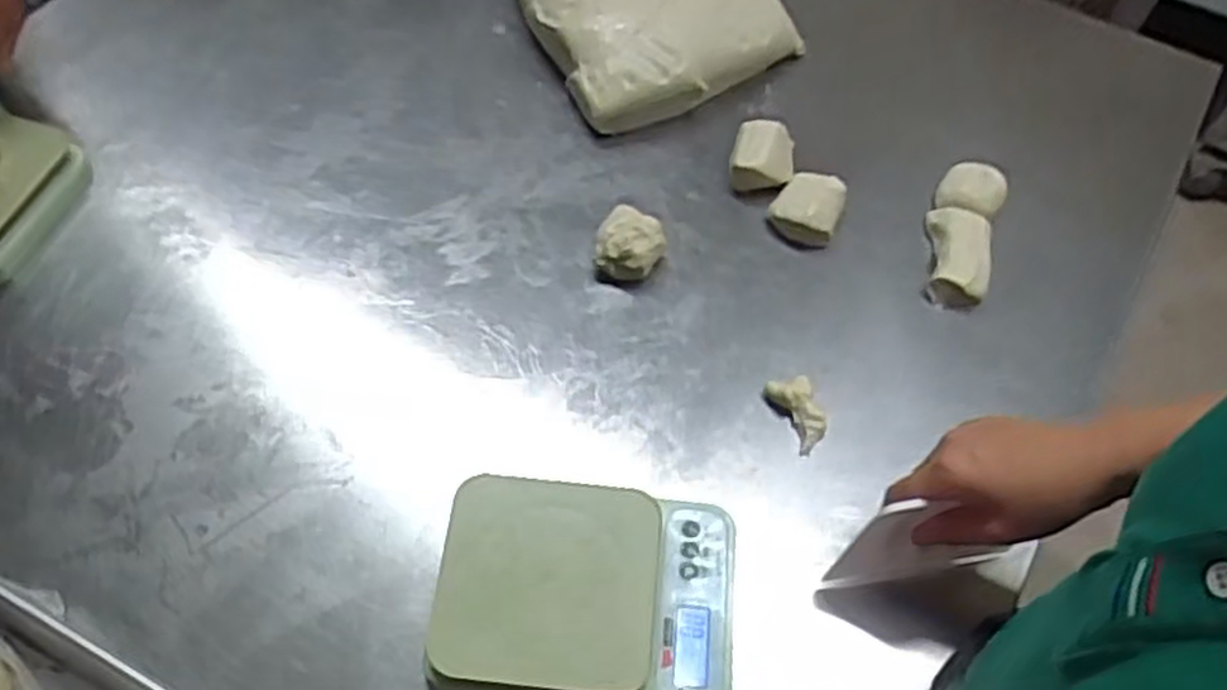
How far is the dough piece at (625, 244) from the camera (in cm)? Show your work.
Opposite edges: (629, 204), (629, 285)
True span ≈ 6.4 cm
Apparent span = 285 - 204 = 81 px
Focal length ≈ 890 px
Distance = focal length * true span / apparent span = 890 * 6.4 / 81 = 70.3 cm
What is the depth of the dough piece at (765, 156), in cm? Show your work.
Opposite edges: (761, 118), (761, 193)
True span ≈ 6.5 cm
Apparent span = 193 - 118 = 75 px
Distance = focal length * true span / apparent span = 890 * 6.5 / 75 = 77.1 cm
